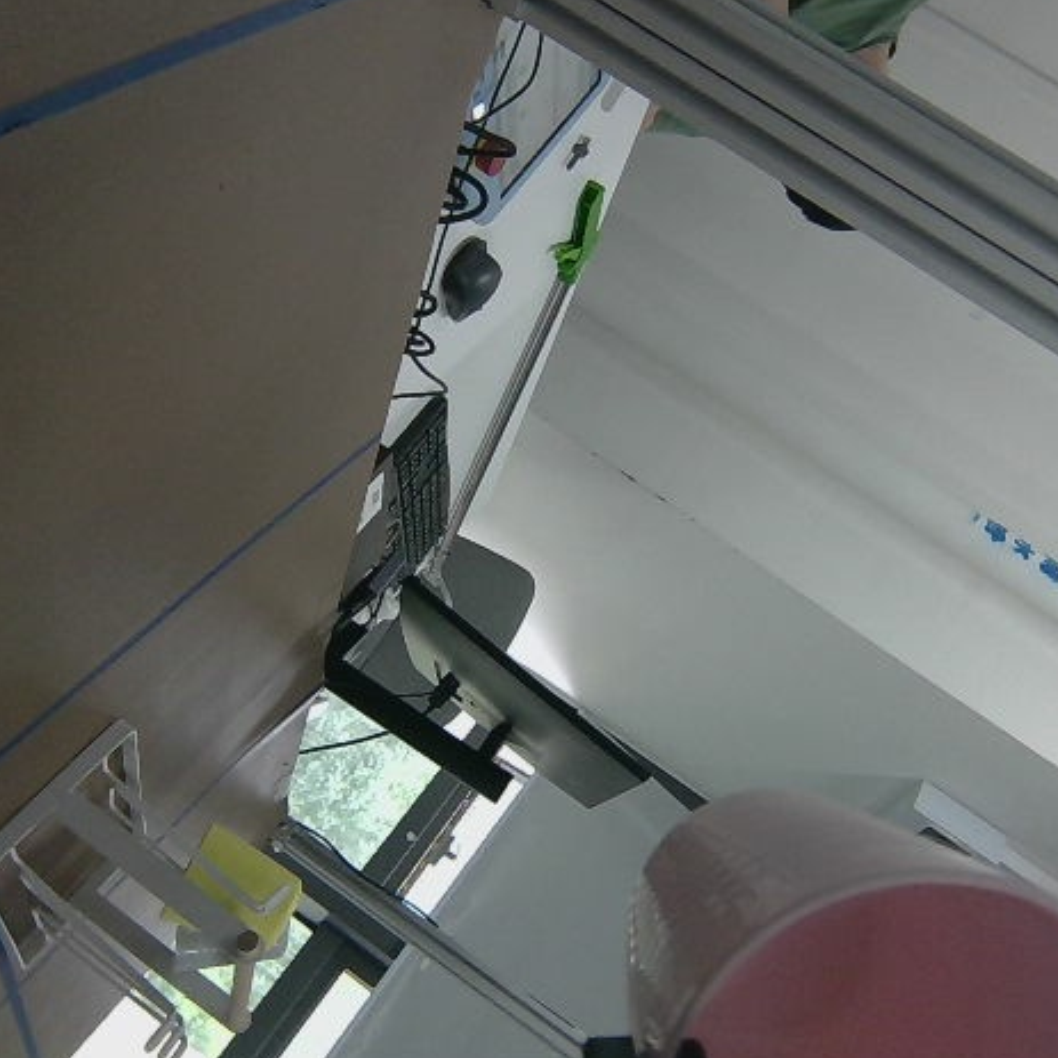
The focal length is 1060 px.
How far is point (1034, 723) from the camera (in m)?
2.392
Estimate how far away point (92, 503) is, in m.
0.530
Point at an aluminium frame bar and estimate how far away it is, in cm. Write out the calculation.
Position in the image: (944, 197)
Edge pixels: (888, 245), (961, 127)
Span in pixels = sqrt((961 - 888)^2 + (245 - 127)^2) = 139 px
True span: about 6.3 cm
Depth = focal length * true span / span in pixels = 1060 * 6.3 / 139 = 48.0 cm
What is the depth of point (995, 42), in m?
2.186
